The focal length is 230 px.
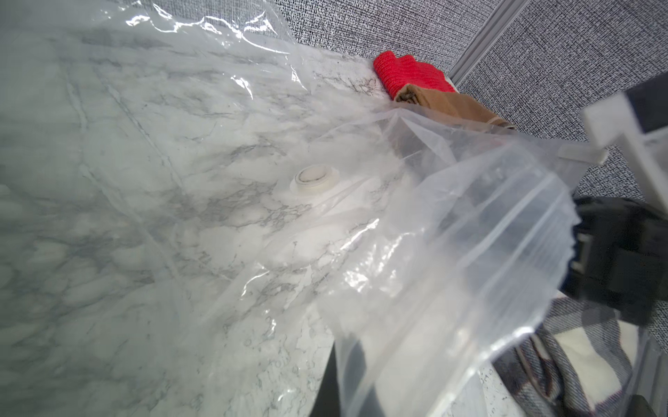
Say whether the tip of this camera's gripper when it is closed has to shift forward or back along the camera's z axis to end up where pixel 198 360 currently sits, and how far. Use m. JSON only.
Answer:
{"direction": "forward", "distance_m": 0.077}

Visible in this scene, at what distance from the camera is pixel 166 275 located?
187 mm

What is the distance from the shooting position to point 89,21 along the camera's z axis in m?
0.266

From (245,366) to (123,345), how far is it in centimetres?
8.2

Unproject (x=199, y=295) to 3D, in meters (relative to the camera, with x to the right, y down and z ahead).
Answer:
(-0.115, 0.064, 0.190)

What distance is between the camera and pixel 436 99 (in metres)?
0.428

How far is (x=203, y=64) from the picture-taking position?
308 millimetres

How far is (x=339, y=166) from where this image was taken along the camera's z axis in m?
0.321

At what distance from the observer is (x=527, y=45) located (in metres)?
0.573

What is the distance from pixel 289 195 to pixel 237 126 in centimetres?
10.7

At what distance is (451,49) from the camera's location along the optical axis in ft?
2.095

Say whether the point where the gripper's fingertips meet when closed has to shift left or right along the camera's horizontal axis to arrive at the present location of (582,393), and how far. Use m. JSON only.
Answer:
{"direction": "right", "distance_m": 0.257}

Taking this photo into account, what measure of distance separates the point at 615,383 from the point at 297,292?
388 mm

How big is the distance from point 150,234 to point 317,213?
6.08 inches

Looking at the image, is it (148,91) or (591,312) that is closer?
(148,91)

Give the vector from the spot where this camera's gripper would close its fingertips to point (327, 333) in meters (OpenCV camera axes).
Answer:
(-0.012, 0.058, 0.125)

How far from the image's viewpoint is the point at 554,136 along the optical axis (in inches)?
22.16

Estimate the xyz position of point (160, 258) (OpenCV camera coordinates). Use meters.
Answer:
(-0.148, 0.036, 0.191)

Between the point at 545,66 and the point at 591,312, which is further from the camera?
the point at 545,66

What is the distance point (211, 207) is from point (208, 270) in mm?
58

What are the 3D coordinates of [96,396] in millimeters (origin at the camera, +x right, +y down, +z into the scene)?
(-152, 107, 144)

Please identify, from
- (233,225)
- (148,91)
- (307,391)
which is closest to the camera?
(307,391)

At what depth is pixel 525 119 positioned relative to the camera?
60.1 cm

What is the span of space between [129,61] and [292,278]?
0.973ft

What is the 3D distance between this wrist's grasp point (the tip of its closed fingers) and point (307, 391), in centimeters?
13.5

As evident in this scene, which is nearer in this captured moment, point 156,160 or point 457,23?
point 156,160

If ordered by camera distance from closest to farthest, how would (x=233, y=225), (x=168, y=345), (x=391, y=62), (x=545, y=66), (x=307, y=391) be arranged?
(x=168, y=345)
(x=307, y=391)
(x=233, y=225)
(x=391, y=62)
(x=545, y=66)
